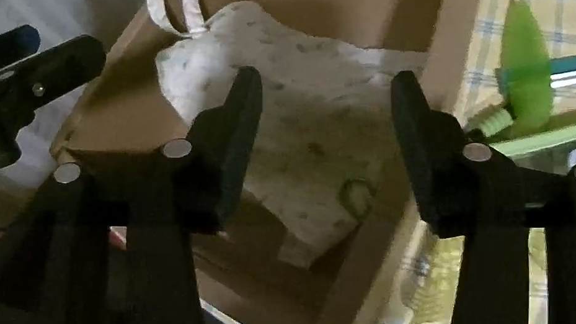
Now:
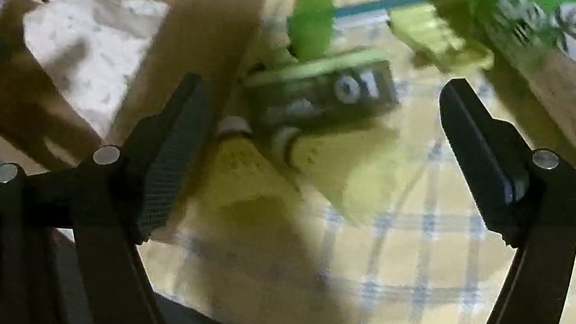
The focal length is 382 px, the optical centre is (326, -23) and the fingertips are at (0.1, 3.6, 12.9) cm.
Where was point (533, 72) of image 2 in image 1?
out of view
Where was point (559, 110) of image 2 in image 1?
out of view
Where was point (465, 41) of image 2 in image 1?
out of view
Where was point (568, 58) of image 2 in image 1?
out of view
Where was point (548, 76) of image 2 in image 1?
out of view
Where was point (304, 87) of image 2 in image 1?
[539, 160]
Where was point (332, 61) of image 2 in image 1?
[566, 132]
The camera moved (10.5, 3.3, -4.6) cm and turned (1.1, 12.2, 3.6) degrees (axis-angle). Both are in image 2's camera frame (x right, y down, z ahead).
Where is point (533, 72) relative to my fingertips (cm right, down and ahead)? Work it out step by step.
Match in image 1: out of view, so can't triangulate
Estimated depth ≈ 19.5 cm
Right of the camera ≈ 12.1 cm
Down from the camera ≈ 5.6 cm
From the fingertips = (right, down, depth) - fingertips = (12.1, 5.6, 19.5) - (0.1, 3.6, 12.9) = (12.0, 2.0, 6.6) cm
Between the fingers? no
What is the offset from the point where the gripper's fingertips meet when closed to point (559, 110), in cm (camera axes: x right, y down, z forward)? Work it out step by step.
Match in image 1: out of view, so can't triangulate
Estimated depth ≈ 17.9 cm
Right of the camera ≈ 13.3 cm
Down from the camera ≈ 7.5 cm
From the fingertips = (right, down, depth) - fingertips = (13.3, 7.5, 17.9) - (0.1, 3.6, 12.9) = (13.2, 3.9, 5.0) cm
Between the fingers? no
